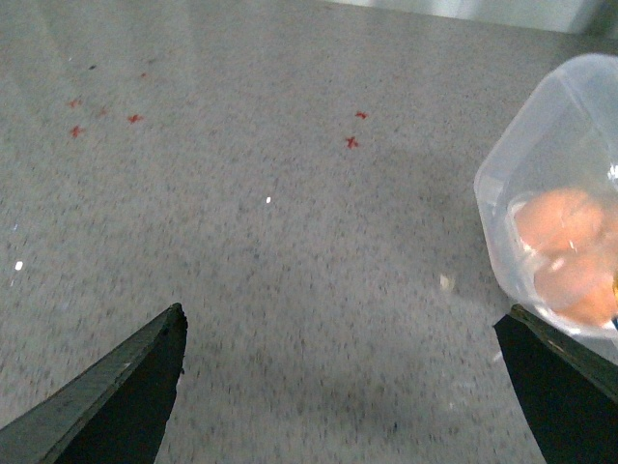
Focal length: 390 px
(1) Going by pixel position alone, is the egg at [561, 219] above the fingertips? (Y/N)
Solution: Y
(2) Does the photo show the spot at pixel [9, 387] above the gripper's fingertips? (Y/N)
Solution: N
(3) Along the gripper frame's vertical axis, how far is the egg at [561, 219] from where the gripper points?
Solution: down: 0.031 metres
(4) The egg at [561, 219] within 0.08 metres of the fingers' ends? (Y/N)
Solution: N
